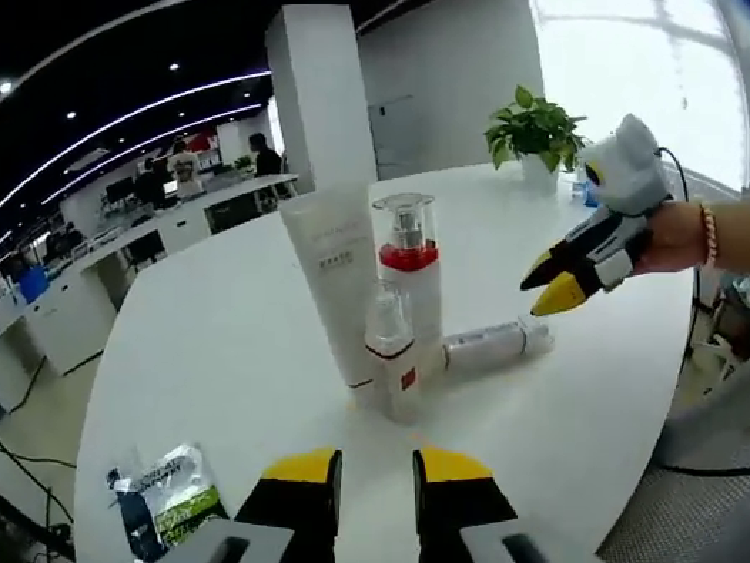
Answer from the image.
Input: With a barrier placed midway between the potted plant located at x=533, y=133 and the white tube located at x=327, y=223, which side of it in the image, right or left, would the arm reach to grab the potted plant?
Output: Right.
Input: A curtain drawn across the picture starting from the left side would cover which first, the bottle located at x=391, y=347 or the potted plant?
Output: The bottle.
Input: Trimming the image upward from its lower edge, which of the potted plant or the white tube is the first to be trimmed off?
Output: The white tube.
